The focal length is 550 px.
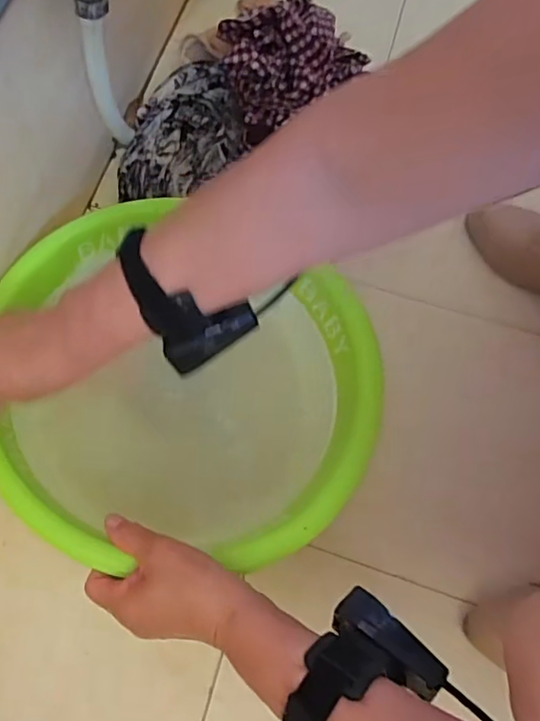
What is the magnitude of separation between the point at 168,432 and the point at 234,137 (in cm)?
38.0

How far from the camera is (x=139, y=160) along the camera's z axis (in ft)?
2.09

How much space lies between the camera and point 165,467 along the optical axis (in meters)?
0.52

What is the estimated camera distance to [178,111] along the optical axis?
2.190 ft

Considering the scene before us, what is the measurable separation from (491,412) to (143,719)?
467mm

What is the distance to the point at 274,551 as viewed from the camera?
42.4 centimetres

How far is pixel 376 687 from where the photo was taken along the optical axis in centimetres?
32.2

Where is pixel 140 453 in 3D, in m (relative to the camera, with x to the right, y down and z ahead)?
(-0.131, 0.092, 0.524)

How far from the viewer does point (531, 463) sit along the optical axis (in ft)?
2.10

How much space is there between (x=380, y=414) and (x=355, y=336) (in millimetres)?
72

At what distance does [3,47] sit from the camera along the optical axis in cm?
39.9

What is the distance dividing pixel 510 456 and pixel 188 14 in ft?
2.52

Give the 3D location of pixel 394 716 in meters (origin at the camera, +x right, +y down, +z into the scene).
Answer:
(0.059, 0.187, 0.308)

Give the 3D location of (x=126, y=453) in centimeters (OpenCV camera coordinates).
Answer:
(-14.5, 9.2, 52.2)

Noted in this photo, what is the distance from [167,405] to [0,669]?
28.6 centimetres

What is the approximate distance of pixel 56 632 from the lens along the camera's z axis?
47.3cm

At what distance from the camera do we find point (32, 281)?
0.48 m
